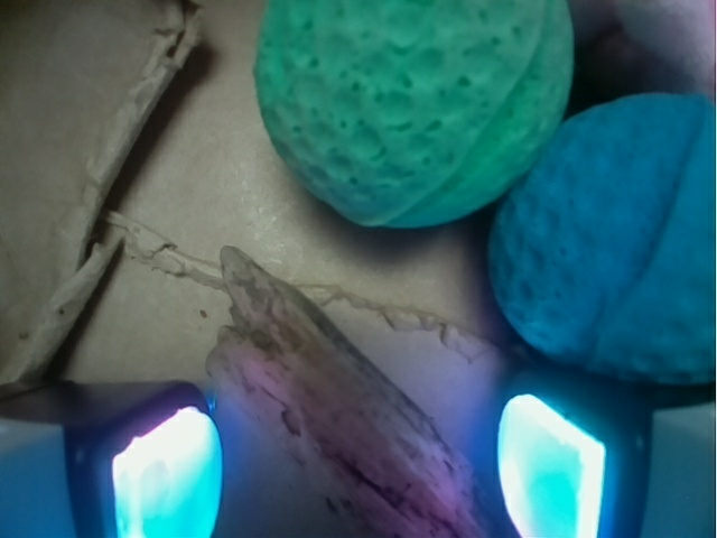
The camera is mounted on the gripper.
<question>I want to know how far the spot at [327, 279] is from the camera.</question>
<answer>6.7 centimetres from the camera.</answer>
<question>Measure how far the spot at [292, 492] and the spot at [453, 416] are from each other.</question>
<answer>It comes to 3.2 centimetres.</answer>
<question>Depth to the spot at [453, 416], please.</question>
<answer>It's about 6.6 centimetres away.</answer>
